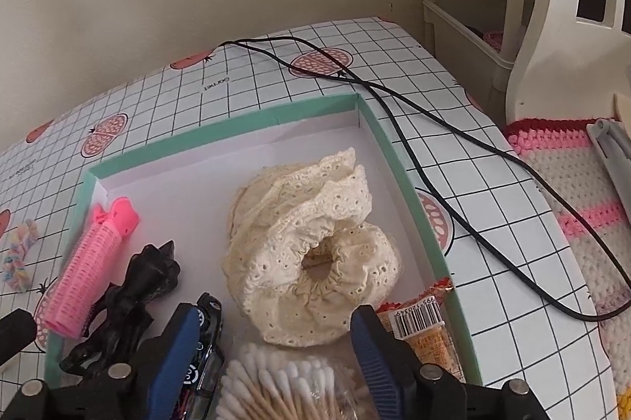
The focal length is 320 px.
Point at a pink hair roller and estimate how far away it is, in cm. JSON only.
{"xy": [84, 280], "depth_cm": 16.5}
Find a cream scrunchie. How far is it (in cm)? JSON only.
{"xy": [296, 217], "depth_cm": 13.0}
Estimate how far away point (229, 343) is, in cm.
15.6
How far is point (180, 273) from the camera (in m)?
0.194
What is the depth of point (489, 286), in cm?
14.6
